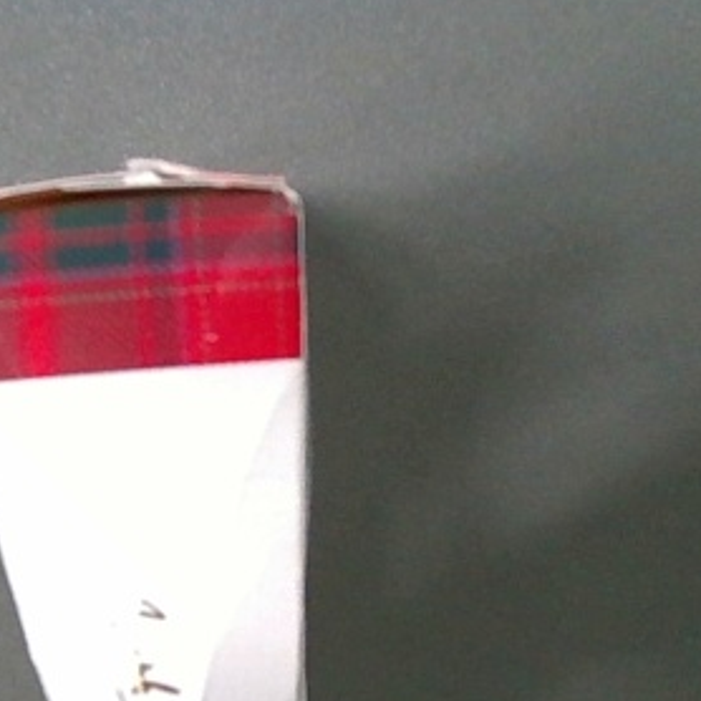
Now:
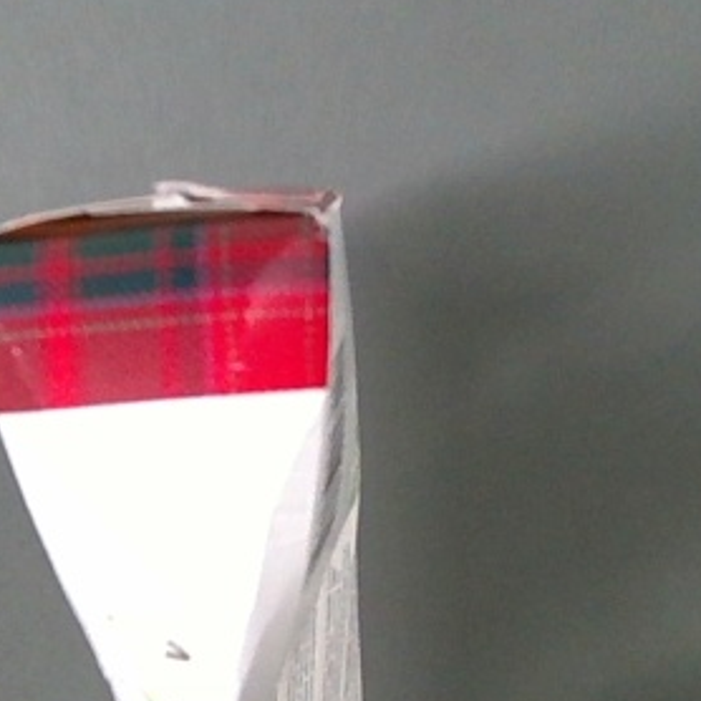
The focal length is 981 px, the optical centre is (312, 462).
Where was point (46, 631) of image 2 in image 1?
out of view
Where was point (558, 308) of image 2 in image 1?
[598, 215]
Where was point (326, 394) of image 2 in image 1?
moved
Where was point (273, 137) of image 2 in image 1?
out of view
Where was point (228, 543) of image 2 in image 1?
moved
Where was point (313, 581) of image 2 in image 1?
moved
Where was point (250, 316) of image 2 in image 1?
moved
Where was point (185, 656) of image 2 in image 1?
moved
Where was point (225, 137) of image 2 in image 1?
out of view
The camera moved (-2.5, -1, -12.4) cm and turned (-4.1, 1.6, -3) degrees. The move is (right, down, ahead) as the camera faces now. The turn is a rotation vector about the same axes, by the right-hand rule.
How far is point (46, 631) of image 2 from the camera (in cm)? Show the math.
Same point in image 1: out of view, so can't triangulate
Estimated depth: about 34.7 cm
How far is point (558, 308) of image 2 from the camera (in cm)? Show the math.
Same point in image 1: (598, 215)
Lens distortion: small
Corrected for the turn = (598, 215) rotated by (4.1, -1.6, 3) degrees = (588, 156)
Parallax in y = 156 - 308 = -152 px
Pixels from centre = 156 - 462 = -306 px
Depth = (focal length * move down - pixels from centre * move ahead) / parallax = (981 * (-1) - (-306) * (-12.4)) / (-152) = (-981 - 3794.4) / (-152) = -4775.4 / (-152) = 31.4 cm
